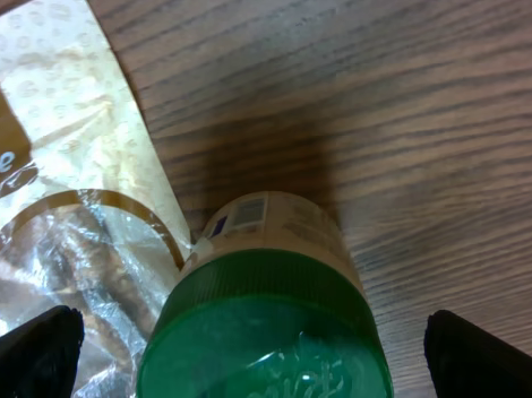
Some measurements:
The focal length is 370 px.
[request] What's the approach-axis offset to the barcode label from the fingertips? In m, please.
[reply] approximately 0.048 m
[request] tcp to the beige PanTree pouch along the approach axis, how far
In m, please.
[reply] approximately 0.056 m
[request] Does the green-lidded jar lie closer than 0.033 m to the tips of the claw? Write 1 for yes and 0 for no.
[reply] 1
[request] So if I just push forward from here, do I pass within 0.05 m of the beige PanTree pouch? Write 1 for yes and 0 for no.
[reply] 0
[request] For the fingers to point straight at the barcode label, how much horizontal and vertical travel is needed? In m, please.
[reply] left: 0.004 m, up: 0.009 m
